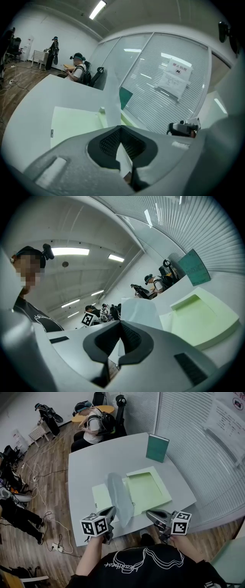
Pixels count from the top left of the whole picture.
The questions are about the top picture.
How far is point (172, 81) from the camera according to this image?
56.2cm

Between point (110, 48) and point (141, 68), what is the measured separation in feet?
5.019

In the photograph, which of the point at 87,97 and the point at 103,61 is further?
the point at 103,61

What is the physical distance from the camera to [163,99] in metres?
0.628

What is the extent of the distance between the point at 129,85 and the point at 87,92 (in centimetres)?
64.5

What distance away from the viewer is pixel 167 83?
1.955 feet

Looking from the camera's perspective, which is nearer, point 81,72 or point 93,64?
point 81,72

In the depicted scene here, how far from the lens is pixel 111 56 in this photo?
1452 millimetres

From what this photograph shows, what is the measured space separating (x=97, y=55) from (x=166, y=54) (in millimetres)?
2811

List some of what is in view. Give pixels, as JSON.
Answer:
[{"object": "sheet", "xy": [111, 97]}]

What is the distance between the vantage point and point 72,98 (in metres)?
0.401

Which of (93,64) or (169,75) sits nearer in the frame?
(169,75)

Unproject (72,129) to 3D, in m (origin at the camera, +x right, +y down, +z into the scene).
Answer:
(-0.241, 0.156, 0.211)

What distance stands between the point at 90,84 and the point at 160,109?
1510mm

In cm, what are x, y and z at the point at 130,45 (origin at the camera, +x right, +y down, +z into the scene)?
(21.1, -123.3, 108.4)

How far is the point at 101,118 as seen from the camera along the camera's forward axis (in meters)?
0.410

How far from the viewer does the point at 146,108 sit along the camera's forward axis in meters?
0.740

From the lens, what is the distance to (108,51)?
1.626 metres
